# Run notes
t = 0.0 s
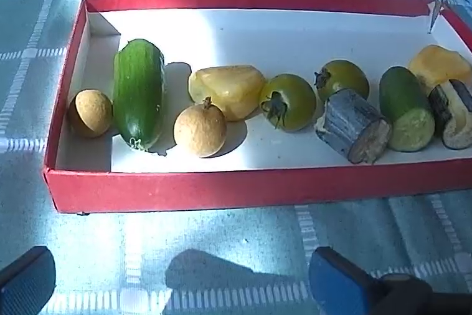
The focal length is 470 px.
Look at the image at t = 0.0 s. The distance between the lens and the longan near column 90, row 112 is 26 centimetres.
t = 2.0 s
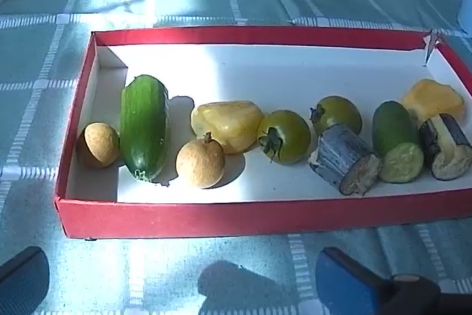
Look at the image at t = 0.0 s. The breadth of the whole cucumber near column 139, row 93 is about 3 centimetres.
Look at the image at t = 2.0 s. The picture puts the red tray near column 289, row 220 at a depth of 25 centimetres.
